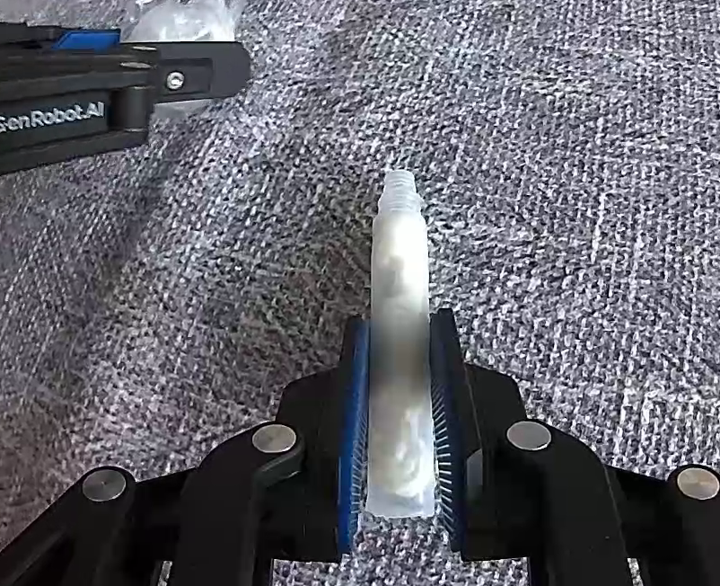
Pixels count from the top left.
(1) Give the pixel coordinates of a small squeezed white tube. If something is missing from the image, reply "NOT_FOUND".
Solution: <399, 328>
